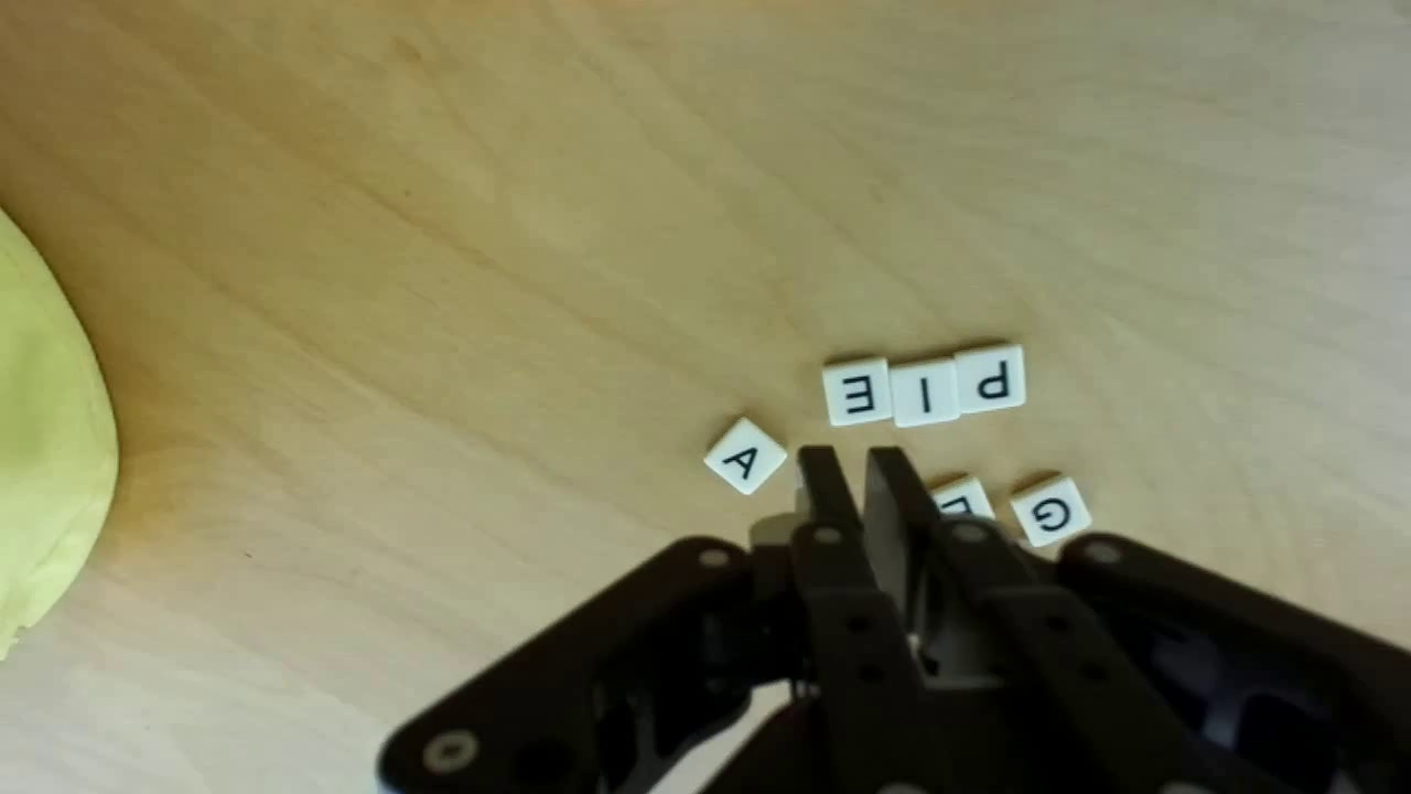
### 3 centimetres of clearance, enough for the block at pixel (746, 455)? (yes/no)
Yes.

